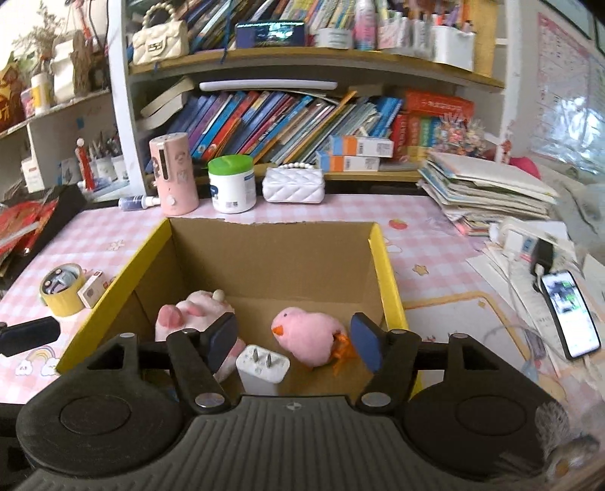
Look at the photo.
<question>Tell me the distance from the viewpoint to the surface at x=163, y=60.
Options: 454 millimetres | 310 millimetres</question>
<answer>454 millimetres</answer>
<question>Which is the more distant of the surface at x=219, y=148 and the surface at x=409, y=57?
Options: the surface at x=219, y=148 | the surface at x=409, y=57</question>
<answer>the surface at x=219, y=148</answer>
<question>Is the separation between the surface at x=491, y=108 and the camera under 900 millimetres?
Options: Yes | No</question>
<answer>Yes</answer>
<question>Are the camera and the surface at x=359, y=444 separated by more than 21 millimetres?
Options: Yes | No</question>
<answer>Yes</answer>
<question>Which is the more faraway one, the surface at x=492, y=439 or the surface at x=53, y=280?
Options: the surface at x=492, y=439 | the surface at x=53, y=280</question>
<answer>the surface at x=53, y=280</answer>
